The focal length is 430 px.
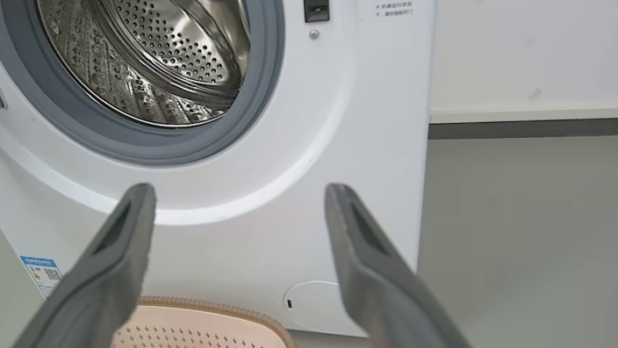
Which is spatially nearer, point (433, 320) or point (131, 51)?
point (433, 320)

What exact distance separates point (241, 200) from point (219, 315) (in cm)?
15.2

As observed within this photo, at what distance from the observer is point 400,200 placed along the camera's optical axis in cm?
48.6

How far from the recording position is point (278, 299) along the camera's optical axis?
0.610m

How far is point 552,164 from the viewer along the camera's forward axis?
0.995m

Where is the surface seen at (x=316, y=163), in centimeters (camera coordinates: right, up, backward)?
(0.6, 1.2, -46.8)

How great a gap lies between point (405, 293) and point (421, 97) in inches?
13.94

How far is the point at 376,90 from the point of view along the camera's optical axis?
41.6cm

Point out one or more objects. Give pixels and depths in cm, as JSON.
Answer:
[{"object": "machine", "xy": [219, 194], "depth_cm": 53.0}]

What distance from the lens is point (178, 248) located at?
573 mm

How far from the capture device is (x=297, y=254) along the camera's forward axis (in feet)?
1.814

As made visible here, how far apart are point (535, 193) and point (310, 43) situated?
68.7 cm

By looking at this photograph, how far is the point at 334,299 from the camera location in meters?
0.596

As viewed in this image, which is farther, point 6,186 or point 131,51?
point 131,51

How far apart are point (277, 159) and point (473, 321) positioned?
0.414 m

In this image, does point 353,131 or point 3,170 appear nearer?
point 353,131

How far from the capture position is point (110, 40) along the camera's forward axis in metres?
0.729

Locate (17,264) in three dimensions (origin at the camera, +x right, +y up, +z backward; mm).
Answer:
(-622, -197, -838)
